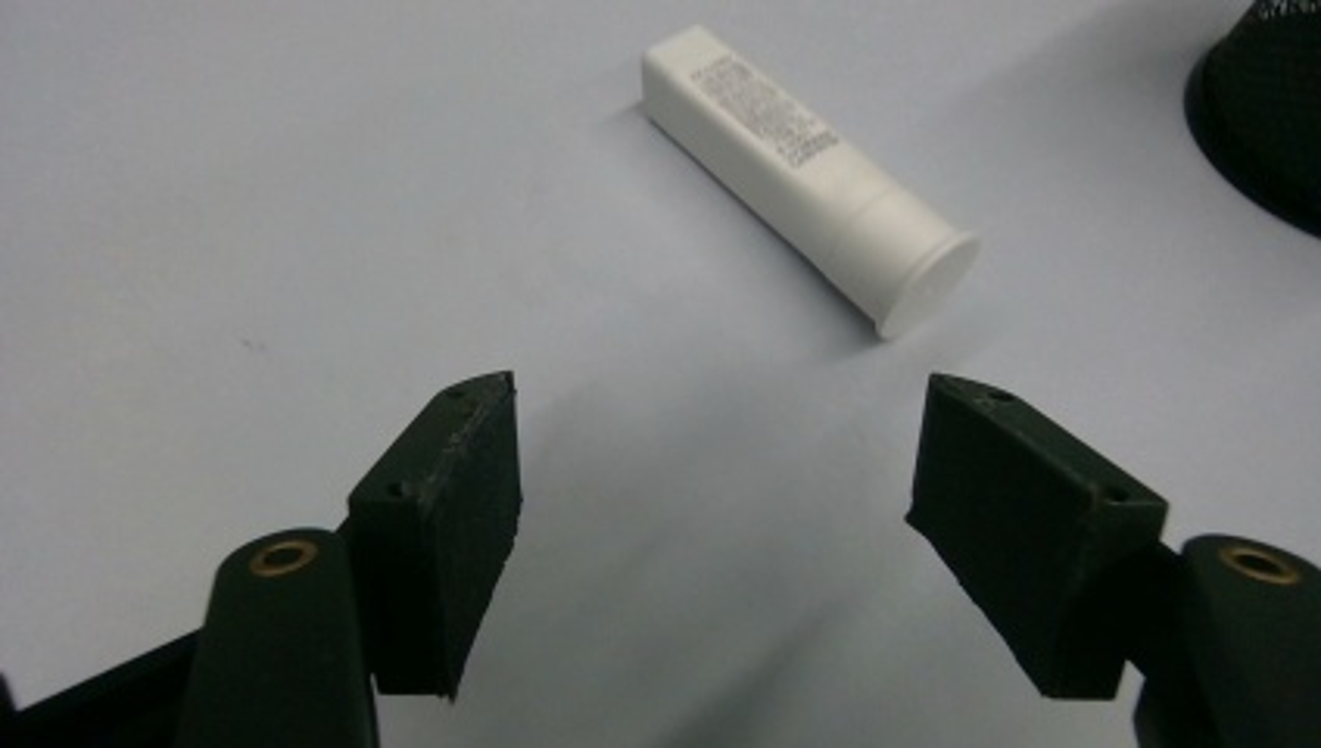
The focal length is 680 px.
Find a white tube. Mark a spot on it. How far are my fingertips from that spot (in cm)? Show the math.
Where the fingertips would meet: at (718, 419), depth ≈ 11.4 cm
White tube: at (811, 176), depth ≈ 14.3 cm
Forward = object depth - fingertip depth = 14.3 - 11.4 = 2.9 cm
Right of the fingertips ≈ 2.2 cm
Down from the fingertips ≈ -5.0 cm
Distance = √(forward² + right² + down²) = √(2.9² + 2.2² + (-5.0)²) = 6.2 cm
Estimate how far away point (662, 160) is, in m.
0.178
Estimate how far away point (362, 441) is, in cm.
14.4
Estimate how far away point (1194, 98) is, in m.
0.179
